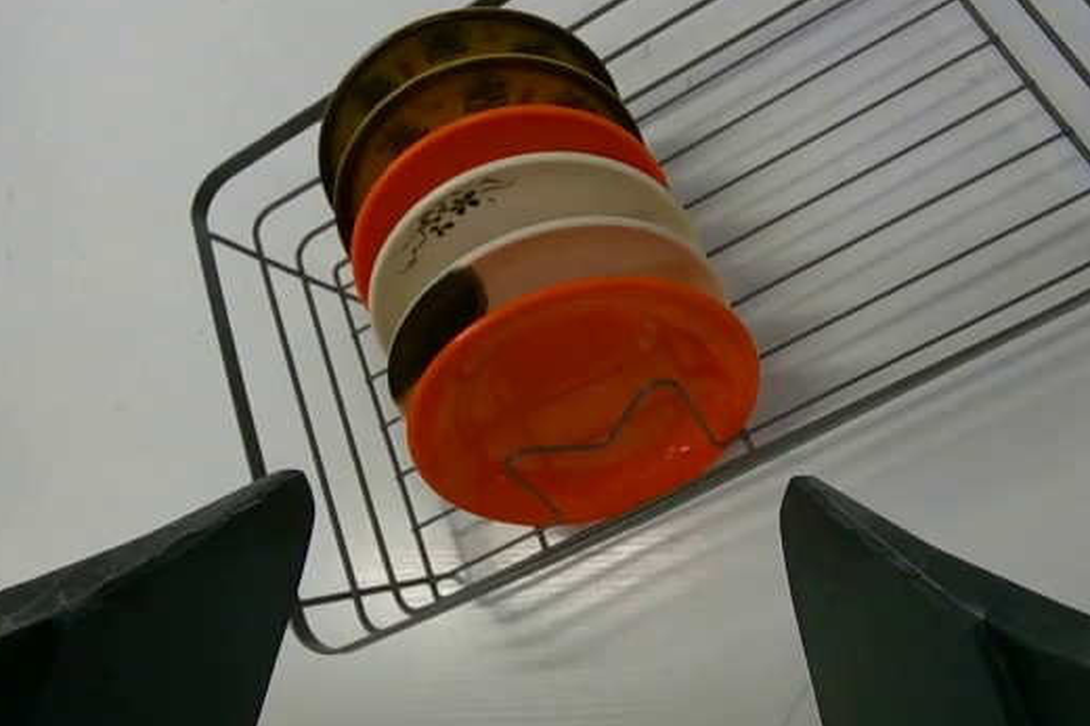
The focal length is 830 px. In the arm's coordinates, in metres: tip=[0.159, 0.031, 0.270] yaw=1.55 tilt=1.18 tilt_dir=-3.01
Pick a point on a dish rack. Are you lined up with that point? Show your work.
Dish rack: at (929, 143)
Spot straight below the gripper: (756, 576)
Gap right in the picture ~ 0.097 m
Gap up in the picture ~ 0.207 m
Picture right, in the arm's axes = (cos(yaw), sin(yaw)) = (cos(1.55), sin(1.55)) = (0.021, 1.000)
Picture up, in the arm's axes = (-sin(yaw), cos(yaw)) = (-1.000, 0.021)
Move = gap right * picture right + gap up * picture up = 0.097 * (0.021, 1.000) + 0.207 * (-1.000, 0.021) = (-0.205, 0.101) m
Goal = tip + move = (0.159, 0.031) + (-0.205, 0.101) = (-0.046, 0.132) m
Length of the move = sqrt((-0.205)**2 + 0.101**2) = 0.229 m
Lined up (within 0.02 m)? 0.229 >= 0.02, so no
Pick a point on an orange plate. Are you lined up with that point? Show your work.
Orange plate: at (548, 372)
Spot straight below the gripper: (756, 576)
Gap right in the picture ~ -0.062 m
Gap up in the picture ~ 0.074 m
Picture right, in the arm's axes = (cos(yaw), sin(yaw)) = (cos(1.55), sin(1.55)) = (0.021, 1.000)
Picture up, in the arm's axes = (-sin(yaw), cos(yaw)) = (-1.000, 0.021)
Move = gap right * picture right + gap up * picture up = -0.062 * (0.021, 1.000) + 0.074 * (-1.000, 0.021) = (-0.075, -0.060) m
Goal = tip + move = (0.159, 0.031) + (-0.075, -0.060) = (0.084, -0.029) m
Length of the move = sqrt((-0.075)**2 + (-0.060)**2) = 0.096 m
Lined up (within 0.02 m)? 0.096 >= 0.02, so no
